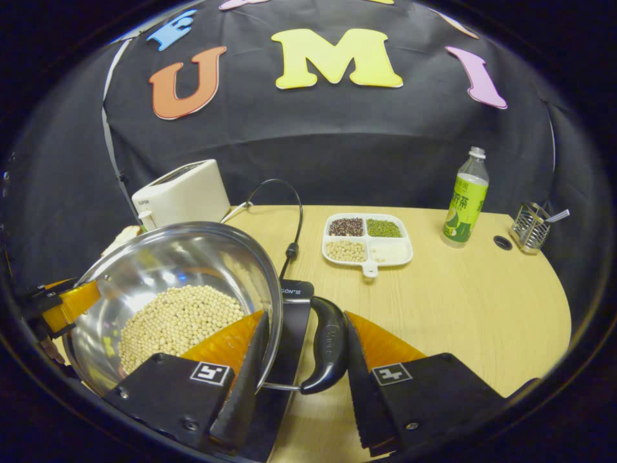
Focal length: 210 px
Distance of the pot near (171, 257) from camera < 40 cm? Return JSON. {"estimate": true}
